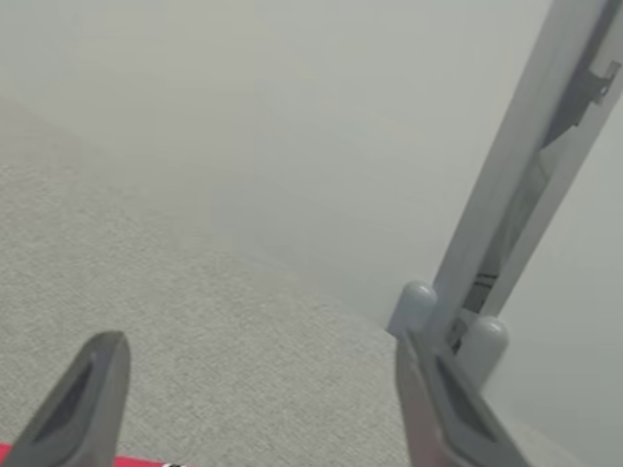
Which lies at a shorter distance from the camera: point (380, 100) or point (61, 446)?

point (61, 446)

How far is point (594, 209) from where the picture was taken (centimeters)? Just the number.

57.1

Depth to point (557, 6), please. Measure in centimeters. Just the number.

53.8

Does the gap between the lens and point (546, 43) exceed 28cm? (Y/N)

Y

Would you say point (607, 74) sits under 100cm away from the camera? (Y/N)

Y

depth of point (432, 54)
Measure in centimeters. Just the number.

60.7

